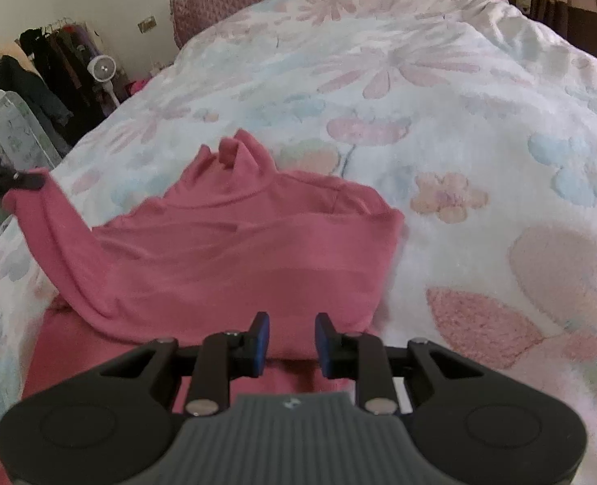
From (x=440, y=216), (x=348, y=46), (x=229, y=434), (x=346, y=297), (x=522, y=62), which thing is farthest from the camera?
(x=348, y=46)

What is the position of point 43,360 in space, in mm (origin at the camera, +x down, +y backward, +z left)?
(128, -226, 279)

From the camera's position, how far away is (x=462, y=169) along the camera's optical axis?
25.6cm

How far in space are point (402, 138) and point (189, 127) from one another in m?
0.400

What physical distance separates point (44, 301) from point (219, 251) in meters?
0.276

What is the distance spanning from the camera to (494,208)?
0.705 feet

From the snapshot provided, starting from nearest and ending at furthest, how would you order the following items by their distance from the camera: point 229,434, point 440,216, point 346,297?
1. point 229,434
2. point 346,297
3. point 440,216

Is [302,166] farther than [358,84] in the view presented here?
No

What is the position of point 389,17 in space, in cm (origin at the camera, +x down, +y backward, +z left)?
(-79.6, -82.3, -32.6)

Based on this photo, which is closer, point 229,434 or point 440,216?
point 229,434

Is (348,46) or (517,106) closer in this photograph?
(517,106)

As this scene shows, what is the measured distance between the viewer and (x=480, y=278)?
18.4cm

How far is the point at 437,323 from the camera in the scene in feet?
0.584

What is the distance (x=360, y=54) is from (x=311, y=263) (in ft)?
1.833

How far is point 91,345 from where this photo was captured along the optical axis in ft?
0.751

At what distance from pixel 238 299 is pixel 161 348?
0.129 meters

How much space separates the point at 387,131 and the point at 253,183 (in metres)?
0.167

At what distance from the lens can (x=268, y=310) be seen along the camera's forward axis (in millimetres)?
197

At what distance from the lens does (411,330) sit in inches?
7.14

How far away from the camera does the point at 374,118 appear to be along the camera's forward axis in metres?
0.355

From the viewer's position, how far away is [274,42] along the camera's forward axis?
93.0cm

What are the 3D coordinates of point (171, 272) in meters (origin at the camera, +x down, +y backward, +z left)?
(0.028, -0.264, 0.117)

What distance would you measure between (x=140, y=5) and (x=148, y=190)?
7.959 feet
